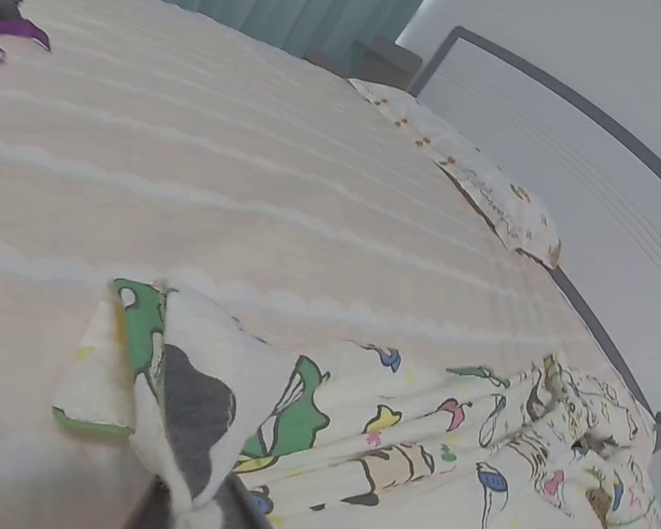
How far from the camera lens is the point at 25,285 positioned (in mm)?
101

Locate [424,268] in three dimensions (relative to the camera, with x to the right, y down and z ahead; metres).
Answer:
(0.089, 0.003, 0.360)

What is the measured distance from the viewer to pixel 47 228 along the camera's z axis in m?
0.123

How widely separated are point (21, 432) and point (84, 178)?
136mm

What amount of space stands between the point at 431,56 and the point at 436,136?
0.778 meters

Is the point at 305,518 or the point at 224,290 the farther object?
the point at 224,290

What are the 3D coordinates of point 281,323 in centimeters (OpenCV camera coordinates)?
(-2.3, 2.9, 17.7)

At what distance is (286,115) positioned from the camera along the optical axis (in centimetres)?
47.5

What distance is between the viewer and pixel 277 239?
0.229m

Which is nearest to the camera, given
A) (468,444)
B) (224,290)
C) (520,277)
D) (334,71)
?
(224,290)

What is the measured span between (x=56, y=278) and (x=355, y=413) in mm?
132

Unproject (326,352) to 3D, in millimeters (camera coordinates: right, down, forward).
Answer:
(-1, 39, 164)

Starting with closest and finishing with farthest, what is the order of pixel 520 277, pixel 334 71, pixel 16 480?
pixel 16 480 < pixel 520 277 < pixel 334 71

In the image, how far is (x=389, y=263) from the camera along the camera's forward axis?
31.4 centimetres

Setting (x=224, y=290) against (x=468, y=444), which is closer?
(x=224, y=290)

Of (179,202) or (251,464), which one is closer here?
(251,464)

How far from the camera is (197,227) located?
0.614 feet

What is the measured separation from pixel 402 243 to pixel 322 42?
157.5 cm

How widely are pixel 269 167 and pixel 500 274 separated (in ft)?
1.377

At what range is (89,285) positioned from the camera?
0.393ft

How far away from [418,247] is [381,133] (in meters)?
0.530

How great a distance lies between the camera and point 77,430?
0.274 ft

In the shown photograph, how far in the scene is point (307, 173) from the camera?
1.136ft
